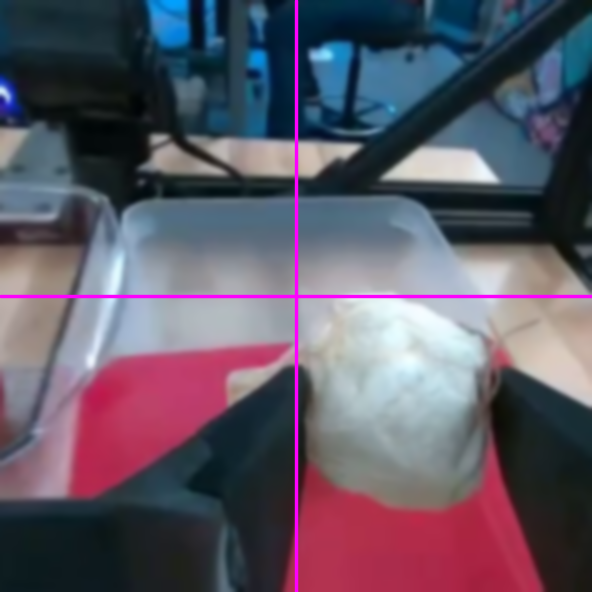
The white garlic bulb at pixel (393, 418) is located 1.2cm from the end effector's fingertips.
